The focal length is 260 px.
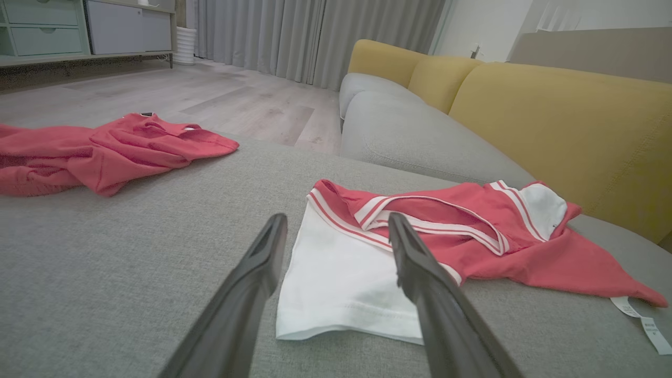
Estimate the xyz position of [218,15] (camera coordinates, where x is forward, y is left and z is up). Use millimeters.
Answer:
(3154, 1494, 2342)

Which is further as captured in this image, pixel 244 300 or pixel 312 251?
pixel 312 251

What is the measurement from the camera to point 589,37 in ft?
3.450

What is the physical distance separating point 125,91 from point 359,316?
212.9cm

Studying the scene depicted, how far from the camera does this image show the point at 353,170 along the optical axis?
15.61 inches

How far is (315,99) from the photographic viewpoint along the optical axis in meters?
2.694

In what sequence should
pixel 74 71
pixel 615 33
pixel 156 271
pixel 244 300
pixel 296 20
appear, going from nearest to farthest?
pixel 244 300, pixel 156 271, pixel 615 33, pixel 74 71, pixel 296 20

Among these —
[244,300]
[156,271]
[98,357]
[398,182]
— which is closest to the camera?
[244,300]

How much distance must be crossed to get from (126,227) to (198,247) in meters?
0.064

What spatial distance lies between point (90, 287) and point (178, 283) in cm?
5.4

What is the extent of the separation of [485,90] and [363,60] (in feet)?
5.695

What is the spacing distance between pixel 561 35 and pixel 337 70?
261.9 cm

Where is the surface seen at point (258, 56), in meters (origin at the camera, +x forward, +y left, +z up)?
(3.371, 1.033, 1.917)

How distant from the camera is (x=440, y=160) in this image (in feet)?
2.154

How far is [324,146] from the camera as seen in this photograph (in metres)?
1.553

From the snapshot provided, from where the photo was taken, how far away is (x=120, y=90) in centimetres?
160.8

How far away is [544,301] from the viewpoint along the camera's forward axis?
0.758 ft

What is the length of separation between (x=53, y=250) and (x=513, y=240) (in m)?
0.418

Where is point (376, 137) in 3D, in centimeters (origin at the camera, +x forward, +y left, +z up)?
(71.7, -11.1, 17.7)

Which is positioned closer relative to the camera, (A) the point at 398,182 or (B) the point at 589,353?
(B) the point at 589,353

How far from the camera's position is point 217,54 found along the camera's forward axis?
337.0cm

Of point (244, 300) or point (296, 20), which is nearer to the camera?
point (244, 300)

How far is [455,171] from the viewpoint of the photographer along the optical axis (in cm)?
64.4
